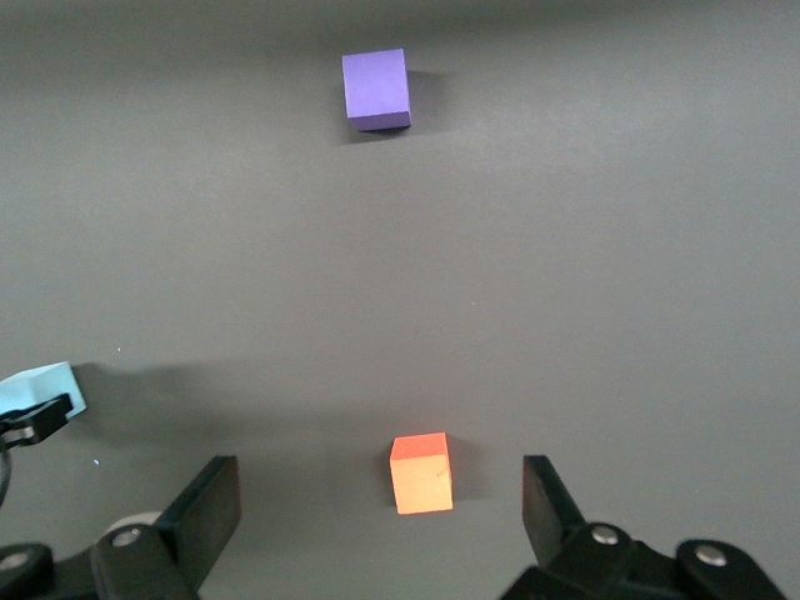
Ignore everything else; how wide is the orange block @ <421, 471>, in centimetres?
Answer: That'd be about 6 centimetres.
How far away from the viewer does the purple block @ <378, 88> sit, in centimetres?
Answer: The depth is 47 centimetres.
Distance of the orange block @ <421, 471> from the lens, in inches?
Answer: Approximately 20 inches.
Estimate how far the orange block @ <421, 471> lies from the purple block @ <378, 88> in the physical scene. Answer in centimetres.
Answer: Straight line: 40 centimetres.
